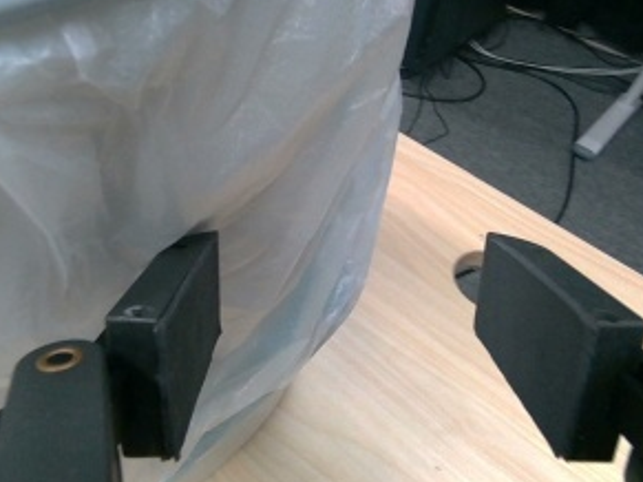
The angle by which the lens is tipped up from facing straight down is 39 deg.
